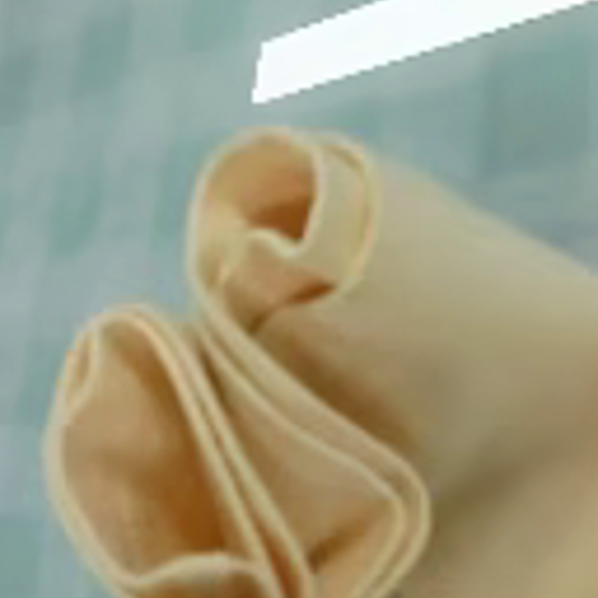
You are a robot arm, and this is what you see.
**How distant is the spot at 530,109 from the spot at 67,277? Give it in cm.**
22.2

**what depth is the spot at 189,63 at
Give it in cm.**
42.5

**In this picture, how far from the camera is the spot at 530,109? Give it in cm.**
30.3

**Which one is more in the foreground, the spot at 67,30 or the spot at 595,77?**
spot at 595,77

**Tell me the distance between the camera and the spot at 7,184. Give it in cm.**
50.5

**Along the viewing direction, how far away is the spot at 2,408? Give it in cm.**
46.3

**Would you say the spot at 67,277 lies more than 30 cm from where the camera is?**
yes

